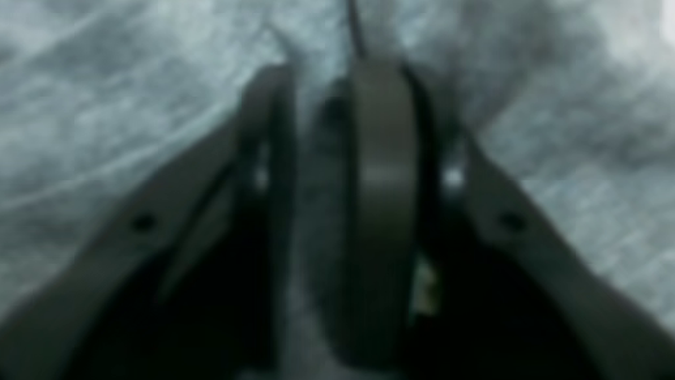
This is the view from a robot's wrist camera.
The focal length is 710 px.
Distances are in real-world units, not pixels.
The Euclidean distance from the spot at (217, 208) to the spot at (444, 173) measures 2.9 centimeters.
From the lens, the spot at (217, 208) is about 9.0 centimeters away.
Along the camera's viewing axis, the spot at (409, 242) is 9.4 centimeters out.
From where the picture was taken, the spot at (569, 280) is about 7.5 centimeters away.
